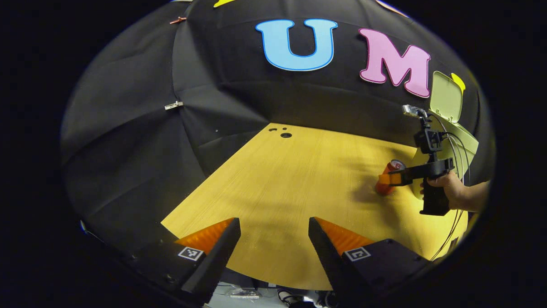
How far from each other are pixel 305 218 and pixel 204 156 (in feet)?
2.218

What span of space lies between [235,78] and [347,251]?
0.782 metres

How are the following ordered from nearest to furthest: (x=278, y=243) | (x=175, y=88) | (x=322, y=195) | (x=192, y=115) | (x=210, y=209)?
1. (x=278, y=243)
2. (x=210, y=209)
3. (x=322, y=195)
4. (x=175, y=88)
5. (x=192, y=115)

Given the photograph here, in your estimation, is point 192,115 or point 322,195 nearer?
point 322,195

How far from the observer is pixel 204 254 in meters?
0.068

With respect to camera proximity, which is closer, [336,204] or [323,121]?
[336,204]

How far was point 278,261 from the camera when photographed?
20.7 centimetres

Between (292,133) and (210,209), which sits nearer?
(210,209)

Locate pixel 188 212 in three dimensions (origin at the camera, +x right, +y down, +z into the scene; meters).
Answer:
(-0.222, 0.174, 0.304)

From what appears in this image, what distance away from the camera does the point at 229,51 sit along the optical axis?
0.510 metres

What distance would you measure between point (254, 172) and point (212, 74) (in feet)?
2.020

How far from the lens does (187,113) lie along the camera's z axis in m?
0.622

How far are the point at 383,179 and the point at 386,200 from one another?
0.082 metres

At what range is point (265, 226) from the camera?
0.286 metres

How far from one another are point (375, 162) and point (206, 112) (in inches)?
32.74

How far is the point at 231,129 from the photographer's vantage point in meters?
0.784

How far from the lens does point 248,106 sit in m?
0.727

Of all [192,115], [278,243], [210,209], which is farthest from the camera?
[192,115]

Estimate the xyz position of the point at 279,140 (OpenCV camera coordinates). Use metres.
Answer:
(0.029, -0.068, 0.648)

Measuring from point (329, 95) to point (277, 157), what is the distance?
0.380m

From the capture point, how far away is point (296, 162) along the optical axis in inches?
19.68

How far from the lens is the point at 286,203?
345 mm

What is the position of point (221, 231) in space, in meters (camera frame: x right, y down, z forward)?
(-0.049, 0.082, 0.113)
